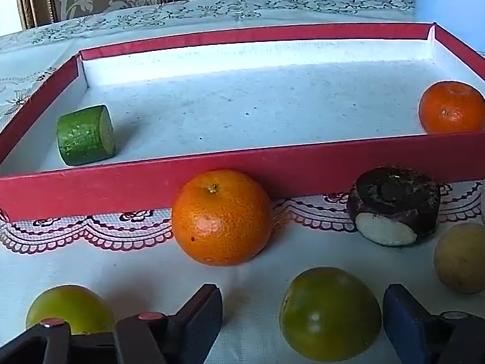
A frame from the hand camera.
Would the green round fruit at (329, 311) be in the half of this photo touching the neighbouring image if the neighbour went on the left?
no
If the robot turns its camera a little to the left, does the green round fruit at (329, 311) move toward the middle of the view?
no
